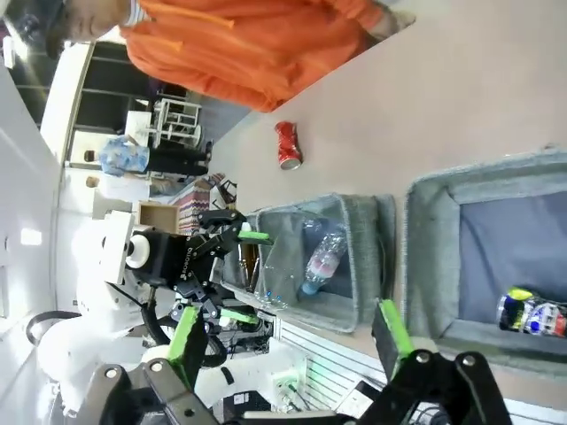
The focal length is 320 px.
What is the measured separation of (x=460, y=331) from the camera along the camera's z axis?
37.0cm

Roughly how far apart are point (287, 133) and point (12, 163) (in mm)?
3392

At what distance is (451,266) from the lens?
39.9 centimetres

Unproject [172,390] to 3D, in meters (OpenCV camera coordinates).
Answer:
(-0.038, 0.059, 0.093)

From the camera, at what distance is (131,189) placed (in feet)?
14.482

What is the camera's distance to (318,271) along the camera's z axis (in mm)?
597

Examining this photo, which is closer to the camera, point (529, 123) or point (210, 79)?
point (529, 123)

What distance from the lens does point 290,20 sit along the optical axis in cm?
72.4

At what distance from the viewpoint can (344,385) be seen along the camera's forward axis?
75.9cm

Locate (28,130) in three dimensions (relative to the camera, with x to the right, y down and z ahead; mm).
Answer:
(-3049, -1053, 2818)

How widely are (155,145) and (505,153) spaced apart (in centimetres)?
505.8

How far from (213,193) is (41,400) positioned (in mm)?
3586

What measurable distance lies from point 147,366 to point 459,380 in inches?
4.60

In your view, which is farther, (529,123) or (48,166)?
(48,166)

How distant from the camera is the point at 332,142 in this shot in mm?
664

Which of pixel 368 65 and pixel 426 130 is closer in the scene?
pixel 426 130

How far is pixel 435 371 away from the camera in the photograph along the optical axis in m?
0.101

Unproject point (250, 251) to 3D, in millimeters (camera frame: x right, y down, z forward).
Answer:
(-94, 94, 889)

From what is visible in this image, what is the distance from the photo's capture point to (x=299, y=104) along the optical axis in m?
0.790

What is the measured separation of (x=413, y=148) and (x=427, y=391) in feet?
1.476

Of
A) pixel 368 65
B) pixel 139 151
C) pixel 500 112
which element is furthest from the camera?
pixel 139 151

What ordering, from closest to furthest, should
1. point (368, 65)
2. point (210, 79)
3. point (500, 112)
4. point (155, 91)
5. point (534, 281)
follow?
point (534, 281) < point (500, 112) < point (368, 65) < point (210, 79) < point (155, 91)

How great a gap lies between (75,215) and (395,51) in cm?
573.7
